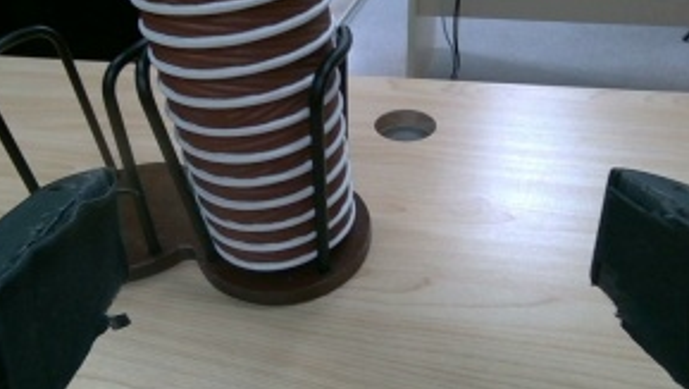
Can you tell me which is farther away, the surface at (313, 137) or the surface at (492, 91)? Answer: surface at (492, 91)
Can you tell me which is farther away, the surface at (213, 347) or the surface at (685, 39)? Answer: surface at (685, 39)
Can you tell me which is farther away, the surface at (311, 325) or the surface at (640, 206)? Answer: surface at (311, 325)
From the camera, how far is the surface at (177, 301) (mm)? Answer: 288
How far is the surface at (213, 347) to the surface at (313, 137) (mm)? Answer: 120
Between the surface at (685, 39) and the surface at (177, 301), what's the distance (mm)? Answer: 2427
